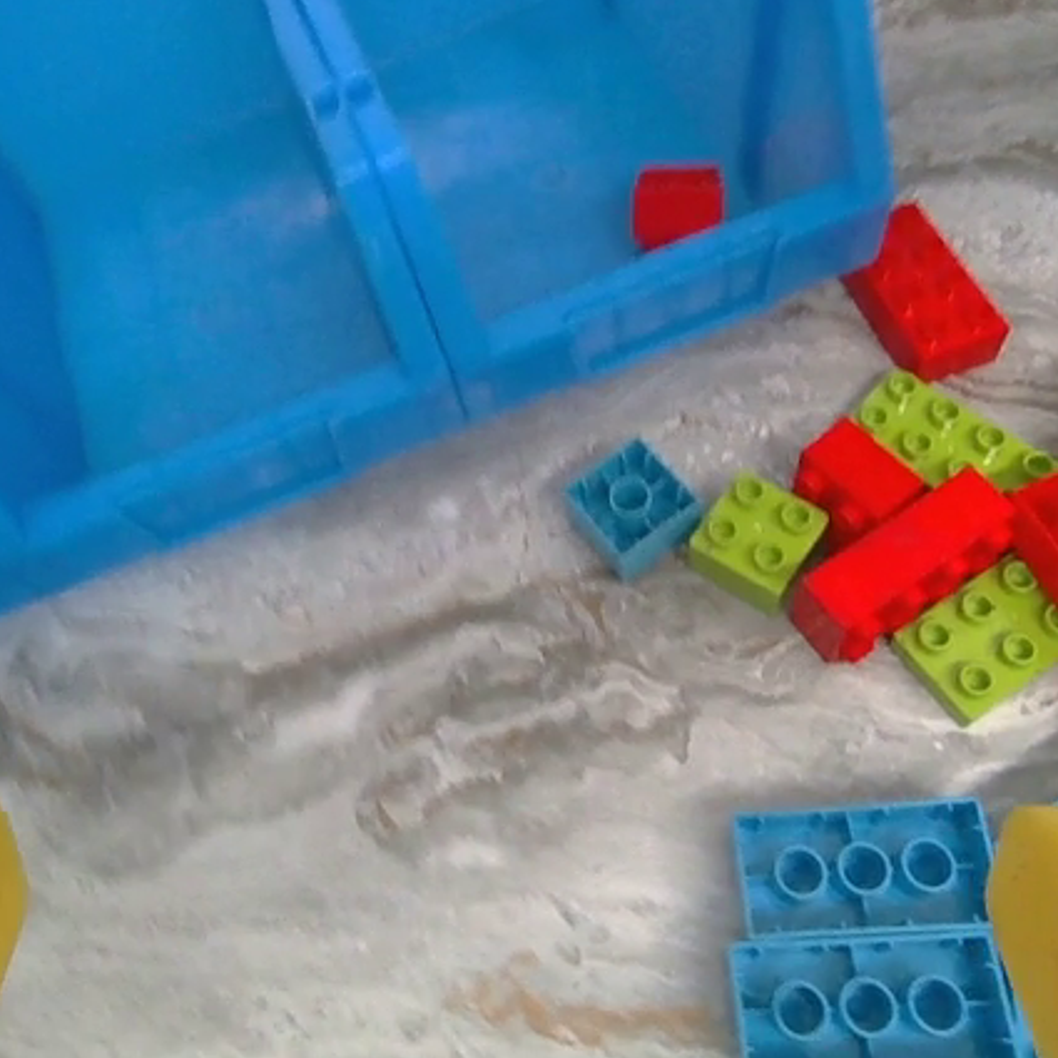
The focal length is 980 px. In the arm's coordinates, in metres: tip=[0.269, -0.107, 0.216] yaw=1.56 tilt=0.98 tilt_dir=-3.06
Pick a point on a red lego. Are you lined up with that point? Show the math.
Red lego: at (678, 205)
Where the gripper would land, going straight down: (610, 992)
Offset right in the image ≈ 0.041 m
Offset up in the image ≈ 0.255 m
Image right, in the arm's axes = (cos(yaw), sin(yaw)) = (cos(1.56), sin(1.56)) = (0.011, 1.000)
Image up, in the arm's axes = (-sin(yaw), cos(yaw)) = (-1.000, 0.011)
Move = offset right × image right + offset up × image up = 0.041 × (0.011, 1.000) + 0.255 × (-1.000, 0.011) = (-0.255, 0.044) m
Goal = tip + move = (0.269, -0.107) + (-0.255, 0.044) = (0.014, -0.063) m
Length of the move = √((-0.255)² + 0.044²) = 0.259 m
Lined up (within 0.02 m)? 0.259 ≥ 0.02, so no
